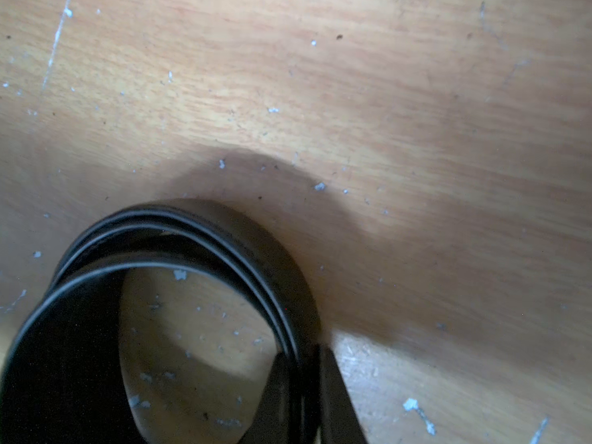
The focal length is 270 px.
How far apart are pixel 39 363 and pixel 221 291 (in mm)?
73

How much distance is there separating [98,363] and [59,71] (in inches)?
5.68

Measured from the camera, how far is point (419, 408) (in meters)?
0.112

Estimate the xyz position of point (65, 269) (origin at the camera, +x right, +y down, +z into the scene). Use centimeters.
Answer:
(-9.3, 1.8, 10.8)

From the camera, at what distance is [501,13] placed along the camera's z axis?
0.293 ft

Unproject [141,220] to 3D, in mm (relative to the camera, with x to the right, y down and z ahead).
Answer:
(-57, -1, 100)

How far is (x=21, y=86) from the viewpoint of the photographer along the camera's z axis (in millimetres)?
148

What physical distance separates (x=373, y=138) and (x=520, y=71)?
0.166 ft

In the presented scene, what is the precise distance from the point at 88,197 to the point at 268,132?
0.109 m

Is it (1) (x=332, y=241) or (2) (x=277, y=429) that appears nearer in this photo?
(2) (x=277, y=429)

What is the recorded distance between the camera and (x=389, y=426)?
11.6 cm

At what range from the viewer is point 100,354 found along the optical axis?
13.8cm

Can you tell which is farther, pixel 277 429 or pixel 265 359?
pixel 265 359

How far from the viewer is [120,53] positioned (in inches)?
5.08

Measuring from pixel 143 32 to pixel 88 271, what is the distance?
0.343 feet

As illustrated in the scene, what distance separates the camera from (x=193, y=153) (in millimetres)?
125

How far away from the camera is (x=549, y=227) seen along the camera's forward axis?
9.4cm

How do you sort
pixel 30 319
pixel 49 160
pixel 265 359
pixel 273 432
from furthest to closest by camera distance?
pixel 49 160 → pixel 265 359 → pixel 30 319 → pixel 273 432

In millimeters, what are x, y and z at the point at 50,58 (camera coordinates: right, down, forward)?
(-132, -82, 141)

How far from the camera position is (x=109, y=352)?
0.473 feet

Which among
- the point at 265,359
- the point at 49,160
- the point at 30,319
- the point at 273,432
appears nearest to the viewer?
the point at 273,432

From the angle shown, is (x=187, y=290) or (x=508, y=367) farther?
(x=187, y=290)
